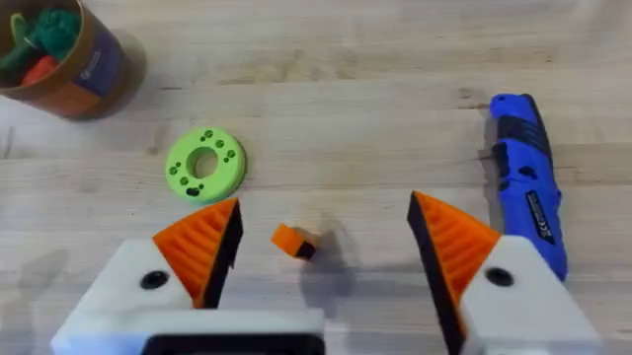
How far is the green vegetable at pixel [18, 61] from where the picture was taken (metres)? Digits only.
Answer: 0.407
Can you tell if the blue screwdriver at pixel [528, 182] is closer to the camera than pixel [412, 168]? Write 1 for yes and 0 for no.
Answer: 1
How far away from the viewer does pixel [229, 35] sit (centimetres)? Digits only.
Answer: 47.4
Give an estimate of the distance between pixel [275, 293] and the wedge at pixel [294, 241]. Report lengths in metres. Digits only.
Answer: 0.103
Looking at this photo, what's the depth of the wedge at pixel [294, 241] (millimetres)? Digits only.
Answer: 309
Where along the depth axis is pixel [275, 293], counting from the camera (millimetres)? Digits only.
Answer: 381
